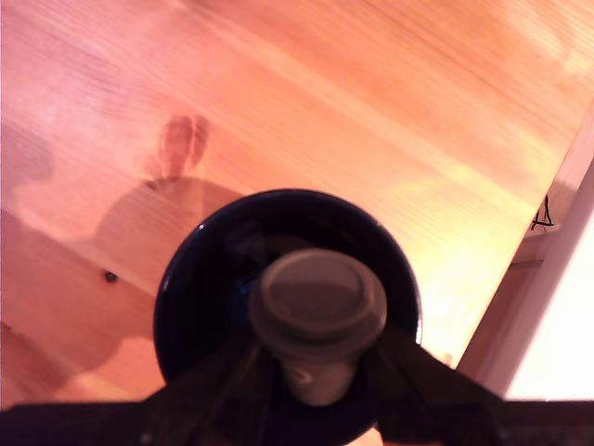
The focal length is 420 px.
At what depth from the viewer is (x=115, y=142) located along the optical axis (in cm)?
22.0

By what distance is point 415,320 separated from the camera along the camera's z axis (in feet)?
0.446

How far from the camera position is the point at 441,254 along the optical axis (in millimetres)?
233

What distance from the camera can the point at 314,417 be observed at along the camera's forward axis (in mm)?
128

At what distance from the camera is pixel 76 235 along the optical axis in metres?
0.215

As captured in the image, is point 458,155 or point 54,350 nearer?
point 54,350

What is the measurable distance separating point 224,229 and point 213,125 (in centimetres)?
10.2

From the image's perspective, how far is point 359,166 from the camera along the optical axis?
0.232 m

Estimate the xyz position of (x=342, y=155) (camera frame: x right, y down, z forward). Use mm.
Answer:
(23, -39, 231)

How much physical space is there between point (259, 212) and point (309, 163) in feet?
0.304

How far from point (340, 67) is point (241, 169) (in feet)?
0.261

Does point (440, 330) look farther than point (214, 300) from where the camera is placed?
Yes

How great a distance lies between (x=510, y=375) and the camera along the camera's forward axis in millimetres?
230

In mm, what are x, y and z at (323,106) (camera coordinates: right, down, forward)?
(13, -67, 232)

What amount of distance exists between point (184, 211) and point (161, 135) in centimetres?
4.2

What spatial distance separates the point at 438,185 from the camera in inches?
9.26

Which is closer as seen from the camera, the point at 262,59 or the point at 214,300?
the point at 214,300
